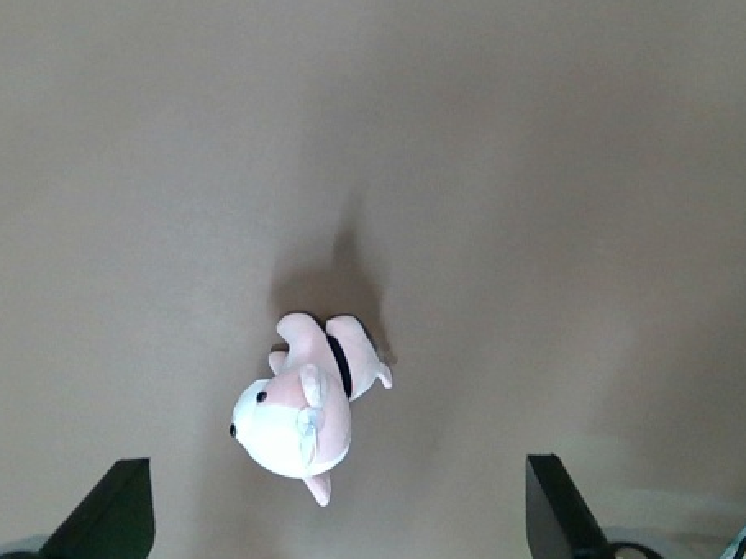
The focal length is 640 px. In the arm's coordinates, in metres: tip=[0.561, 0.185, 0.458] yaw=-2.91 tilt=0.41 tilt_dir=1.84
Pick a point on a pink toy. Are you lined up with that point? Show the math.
Pink toy: pixel (291, 420)
Going straight down, the gripper lands at: (353, 40)
Gap right in the picture ≈ -0.063 m
Gap up in the picture ≈ -0.304 m
Picture right, in the arm's axes = (cos(yaw), sin(yaw)) = (cos(-2.91), sin(-2.91)) = (-0.973, -0.230)
Picture up, in the arm's axes = (-sin(yaw), cos(yaw)) = (0.230, -0.973)
Move = gap right × picture right + gap up × picture up = -0.063 × (-0.973, -0.230) + (-0.304) × (0.230, -0.973) = (-0.009, 0.310) m
Target = tip + move = (0.561, 0.185) + (-0.009, 0.310) = (0.552, 0.495) m
Length of the move = √((-0.009)² + 0.310²) = 0.310 m
Lined up (within 0.02 m)? 0.310 ≥ 0.02, so no
